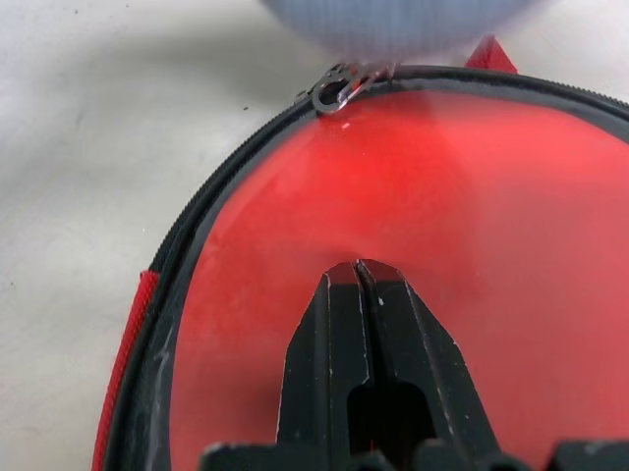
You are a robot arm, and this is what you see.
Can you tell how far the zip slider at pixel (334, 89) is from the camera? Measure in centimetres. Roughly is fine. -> I'd estimate 13 cm.
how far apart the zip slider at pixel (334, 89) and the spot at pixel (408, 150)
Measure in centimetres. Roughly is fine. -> Straight line: 3 cm.
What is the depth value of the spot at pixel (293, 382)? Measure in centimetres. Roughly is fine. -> I'd say 6 cm.
